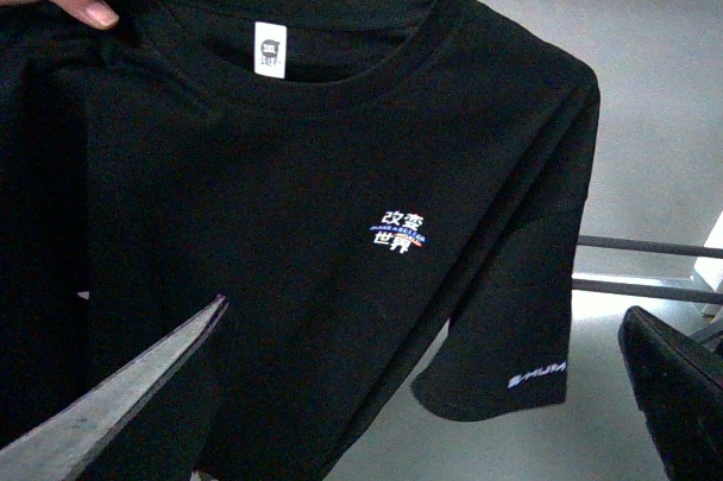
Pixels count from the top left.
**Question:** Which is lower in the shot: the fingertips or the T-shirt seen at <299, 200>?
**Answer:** the fingertips

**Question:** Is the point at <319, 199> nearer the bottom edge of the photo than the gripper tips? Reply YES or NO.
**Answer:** NO

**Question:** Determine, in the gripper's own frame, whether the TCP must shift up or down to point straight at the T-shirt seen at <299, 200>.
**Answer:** down

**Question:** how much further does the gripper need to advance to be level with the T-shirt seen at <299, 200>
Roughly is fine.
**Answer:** 20 cm

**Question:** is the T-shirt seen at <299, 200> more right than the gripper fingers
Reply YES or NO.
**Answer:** NO

